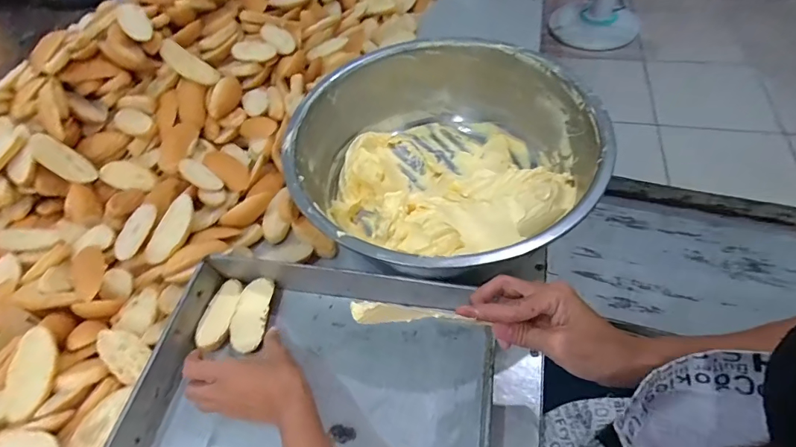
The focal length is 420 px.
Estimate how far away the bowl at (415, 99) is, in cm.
57.2
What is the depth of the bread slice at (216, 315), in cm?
51.9
